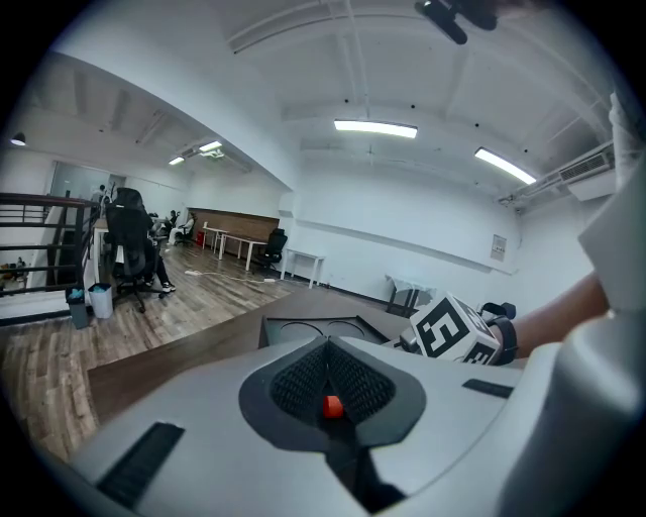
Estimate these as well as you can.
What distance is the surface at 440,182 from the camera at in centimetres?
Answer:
279 centimetres.
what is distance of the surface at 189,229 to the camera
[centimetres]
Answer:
429 centimetres.
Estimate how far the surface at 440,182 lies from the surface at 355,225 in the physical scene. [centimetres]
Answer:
227 centimetres.
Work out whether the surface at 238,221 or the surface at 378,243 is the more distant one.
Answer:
The surface at 238,221.
